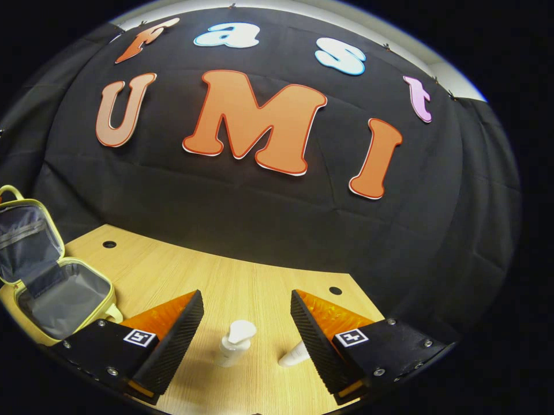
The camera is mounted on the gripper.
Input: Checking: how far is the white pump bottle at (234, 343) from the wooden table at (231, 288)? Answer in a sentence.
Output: The actual distance between the white pump bottle at (234, 343) and the wooden table at (231, 288) is close to 324 millimeters.
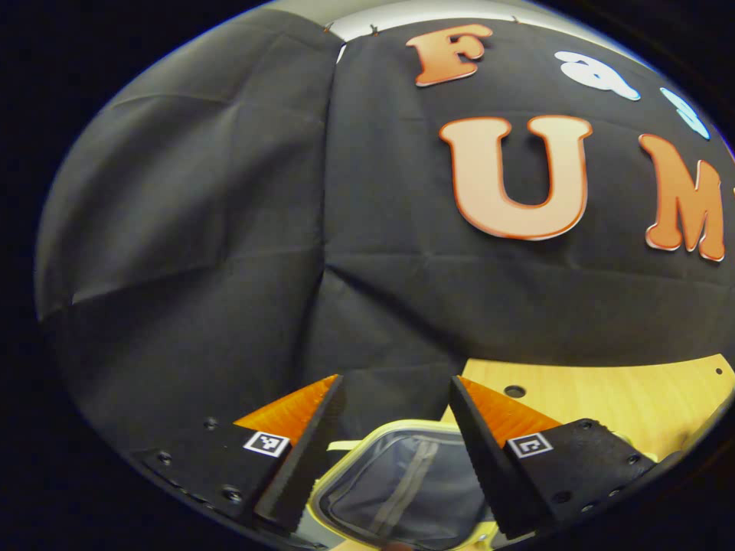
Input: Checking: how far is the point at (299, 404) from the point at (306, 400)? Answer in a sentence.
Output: The actual distance between the point at (299, 404) and the point at (306, 400) is close to 5 millimeters.
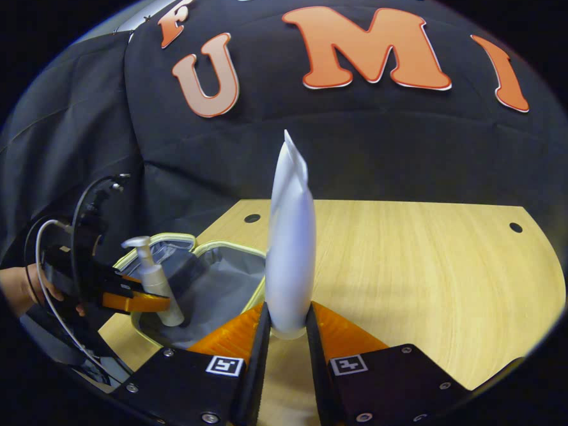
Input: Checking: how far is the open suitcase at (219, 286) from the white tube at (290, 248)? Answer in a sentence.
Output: The actual distance between the open suitcase at (219, 286) and the white tube at (290, 248) is close to 350 millimeters.
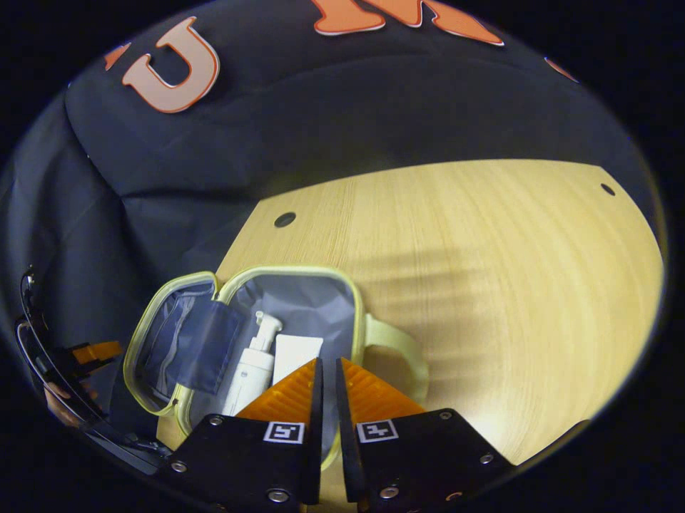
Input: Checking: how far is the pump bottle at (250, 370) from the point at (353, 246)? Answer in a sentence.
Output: The actual distance between the pump bottle at (250, 370) and the point at (353, 246) is close to 251 millimeters.
